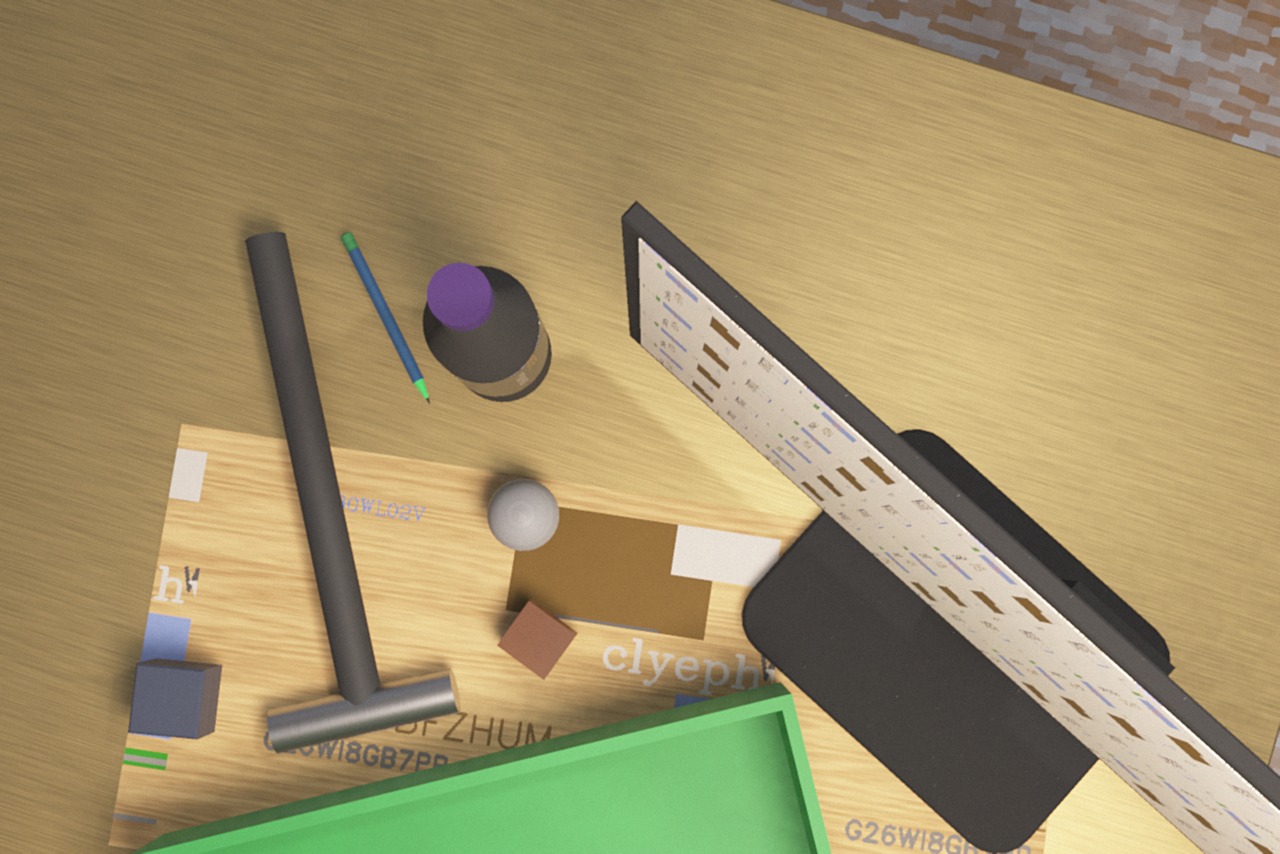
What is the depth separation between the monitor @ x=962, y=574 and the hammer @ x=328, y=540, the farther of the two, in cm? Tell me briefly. It's 28.6 cm farther away.
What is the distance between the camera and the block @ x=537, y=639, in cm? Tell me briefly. The depth is 93.1 cm.
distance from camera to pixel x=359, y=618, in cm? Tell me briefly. Looks like 94.0 cm.
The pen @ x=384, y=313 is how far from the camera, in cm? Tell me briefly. Its depth is about 96.7 cm.
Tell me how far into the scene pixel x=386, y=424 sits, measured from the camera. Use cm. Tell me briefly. The camera is 97.0 cm from pixel x=386, y=424.
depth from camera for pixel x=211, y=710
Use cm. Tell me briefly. I'd say 94.2 cm.
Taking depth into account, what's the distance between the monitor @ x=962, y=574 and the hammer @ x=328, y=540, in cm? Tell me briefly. Around 42.6 cm.
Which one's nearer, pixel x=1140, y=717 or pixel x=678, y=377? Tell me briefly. Pixel x=1140, y=717 is in front.
